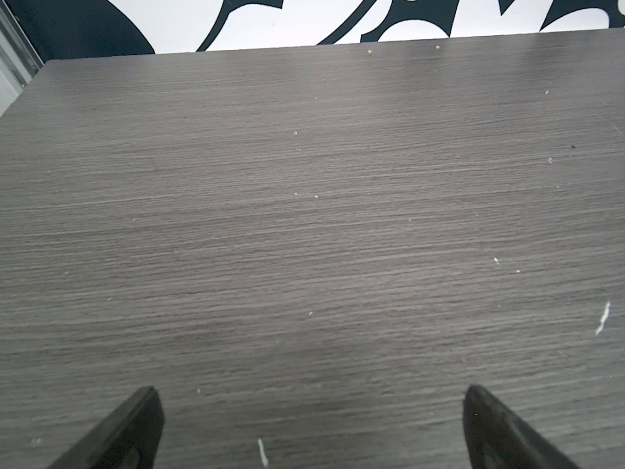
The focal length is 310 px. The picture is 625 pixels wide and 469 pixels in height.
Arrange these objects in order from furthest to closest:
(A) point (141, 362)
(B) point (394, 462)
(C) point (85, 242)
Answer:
(C) point (85, 242) > (A) point (141, 362) > (B) point (394, 462)

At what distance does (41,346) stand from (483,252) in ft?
0.84

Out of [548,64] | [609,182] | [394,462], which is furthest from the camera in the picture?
[548,64]

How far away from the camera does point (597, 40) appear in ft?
1.22

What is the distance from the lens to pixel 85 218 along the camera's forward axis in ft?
0.71

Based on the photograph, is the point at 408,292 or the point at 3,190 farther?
the point at 3,190

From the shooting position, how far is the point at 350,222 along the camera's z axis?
21.1 cm

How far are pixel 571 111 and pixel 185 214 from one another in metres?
0.34

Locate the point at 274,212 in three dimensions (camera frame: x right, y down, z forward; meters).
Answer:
(-0.026, -0.015, 0.218)

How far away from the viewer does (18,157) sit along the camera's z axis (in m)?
0.26

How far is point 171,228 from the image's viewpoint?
8.28 inches

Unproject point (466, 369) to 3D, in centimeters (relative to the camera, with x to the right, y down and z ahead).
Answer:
(7.6, 6.2, 15.6)

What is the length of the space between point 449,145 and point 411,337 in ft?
0.54

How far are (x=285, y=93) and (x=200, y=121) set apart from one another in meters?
0.09

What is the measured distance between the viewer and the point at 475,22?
1.330ft

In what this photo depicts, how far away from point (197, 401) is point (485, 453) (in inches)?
4.70

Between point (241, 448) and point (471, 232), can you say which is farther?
point (471, 232)

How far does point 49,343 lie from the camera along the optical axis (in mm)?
164

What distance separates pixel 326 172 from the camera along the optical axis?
9.51 inches

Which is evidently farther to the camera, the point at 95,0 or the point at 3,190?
the point at 95,0

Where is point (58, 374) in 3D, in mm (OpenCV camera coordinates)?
(-128, 65, 155)

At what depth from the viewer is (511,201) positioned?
0.724 ft

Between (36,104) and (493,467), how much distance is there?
0.43 m
